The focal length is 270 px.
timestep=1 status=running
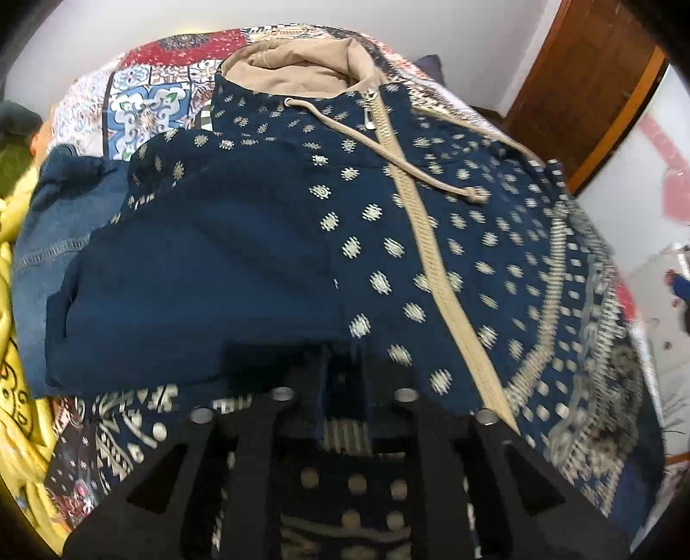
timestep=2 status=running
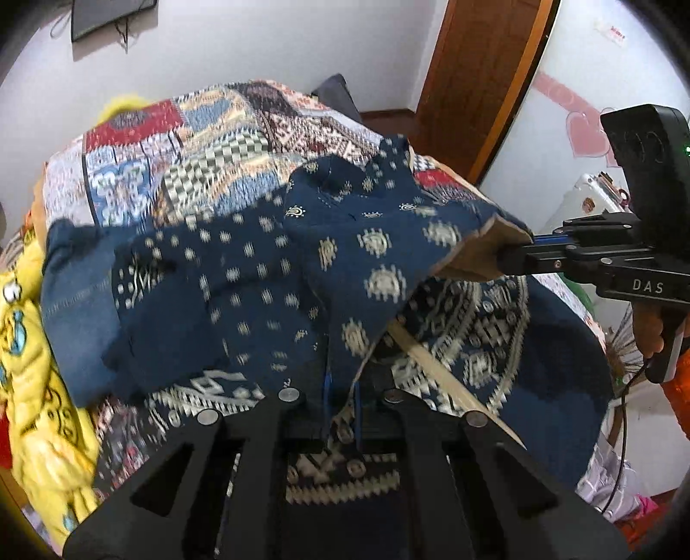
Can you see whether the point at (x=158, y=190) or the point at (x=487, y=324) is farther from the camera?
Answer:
the point at (x=158, y=190)
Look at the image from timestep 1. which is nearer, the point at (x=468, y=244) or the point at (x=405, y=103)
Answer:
the point at (x=468, y=244)
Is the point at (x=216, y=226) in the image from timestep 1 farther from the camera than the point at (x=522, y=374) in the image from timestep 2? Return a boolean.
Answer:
false
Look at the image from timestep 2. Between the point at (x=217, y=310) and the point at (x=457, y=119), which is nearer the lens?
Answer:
the point at (x=217, y=310)
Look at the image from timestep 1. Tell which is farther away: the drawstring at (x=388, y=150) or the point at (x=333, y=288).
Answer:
the drawstring at (x=388, y=150)
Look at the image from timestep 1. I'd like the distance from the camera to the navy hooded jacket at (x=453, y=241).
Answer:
~14.3 cm
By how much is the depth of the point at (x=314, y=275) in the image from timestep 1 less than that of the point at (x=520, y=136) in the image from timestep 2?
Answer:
76.5 cm
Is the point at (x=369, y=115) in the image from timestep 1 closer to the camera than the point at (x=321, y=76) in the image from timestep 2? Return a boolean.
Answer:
true
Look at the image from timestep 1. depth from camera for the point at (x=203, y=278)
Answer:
~10.5 cm
